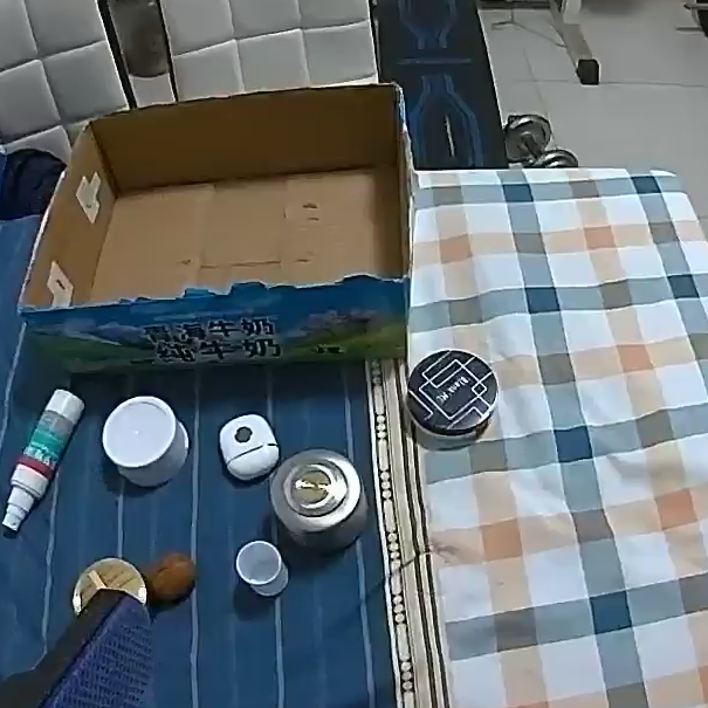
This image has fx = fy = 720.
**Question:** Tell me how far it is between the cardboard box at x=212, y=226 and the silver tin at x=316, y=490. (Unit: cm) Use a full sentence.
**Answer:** The cardboard box at x=212, y=226 and the silver tin at x=316, y=490 are 32.6 cm apart.

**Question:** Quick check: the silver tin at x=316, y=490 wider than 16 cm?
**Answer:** No

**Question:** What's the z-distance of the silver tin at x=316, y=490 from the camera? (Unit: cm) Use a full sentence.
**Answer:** The depth of the silver tin at x=316, y=490 is 50.1 cm.

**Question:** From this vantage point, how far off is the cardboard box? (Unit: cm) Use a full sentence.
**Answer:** Relative to the camera, the cardboard box sits at a depth of 67.8 cm.

